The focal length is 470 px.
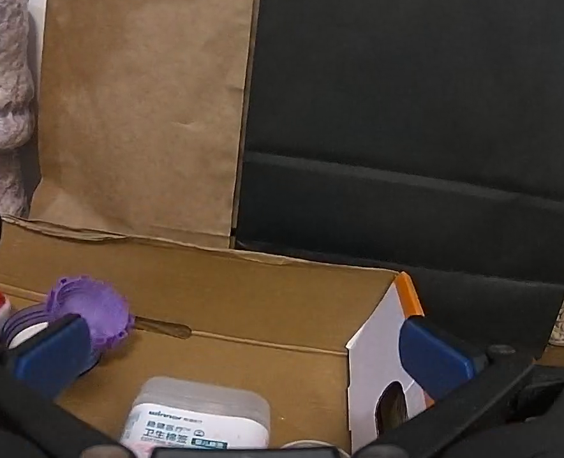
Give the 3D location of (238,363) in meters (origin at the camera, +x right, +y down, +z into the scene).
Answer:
(-0.027, 0.087, 0.298)

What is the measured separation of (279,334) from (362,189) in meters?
0.11

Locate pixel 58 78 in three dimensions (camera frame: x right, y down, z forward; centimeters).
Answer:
(-19.5, -13.1, 36.9)

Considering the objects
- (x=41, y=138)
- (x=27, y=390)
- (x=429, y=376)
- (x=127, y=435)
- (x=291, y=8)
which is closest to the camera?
(x=27, y=390)

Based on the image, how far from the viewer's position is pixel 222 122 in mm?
340

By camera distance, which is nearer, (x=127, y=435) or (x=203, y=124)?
(x=127, y=435)

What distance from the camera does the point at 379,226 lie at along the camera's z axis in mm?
312

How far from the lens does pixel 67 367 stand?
10.8 cm

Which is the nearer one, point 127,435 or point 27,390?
point 27,390

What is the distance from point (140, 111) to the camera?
0.34 meters

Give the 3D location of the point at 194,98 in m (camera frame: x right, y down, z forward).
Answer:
(-0.064, -0.096, 0.336)

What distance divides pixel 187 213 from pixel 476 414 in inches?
12.11

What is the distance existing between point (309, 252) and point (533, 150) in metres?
0.17

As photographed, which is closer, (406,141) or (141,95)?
(406,141)

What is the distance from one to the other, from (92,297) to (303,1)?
0.721ft

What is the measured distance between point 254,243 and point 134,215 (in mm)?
105

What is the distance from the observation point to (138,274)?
1.013 feet

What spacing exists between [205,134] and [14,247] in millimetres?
166

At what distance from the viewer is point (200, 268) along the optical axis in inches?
11.89

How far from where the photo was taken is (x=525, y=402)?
0.264 ft

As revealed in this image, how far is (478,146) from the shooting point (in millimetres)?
285

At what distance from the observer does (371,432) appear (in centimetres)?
22.2

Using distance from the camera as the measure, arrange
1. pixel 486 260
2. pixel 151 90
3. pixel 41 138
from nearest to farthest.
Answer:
pixel 486 260, pixel 151 90, pixel 41 138
